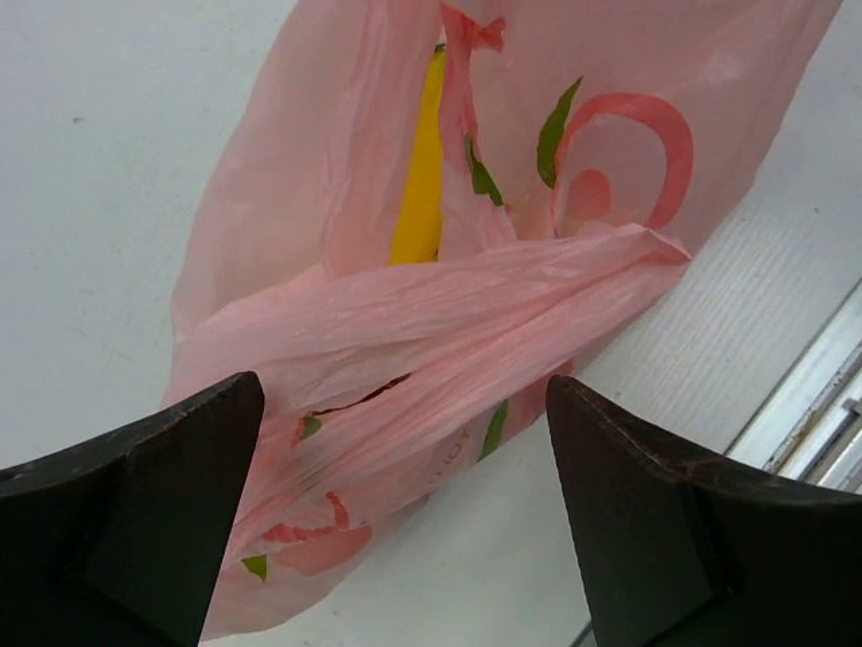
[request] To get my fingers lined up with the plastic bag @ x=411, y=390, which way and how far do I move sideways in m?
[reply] 0.003 m to the right
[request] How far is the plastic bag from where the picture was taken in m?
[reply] 0.153 m
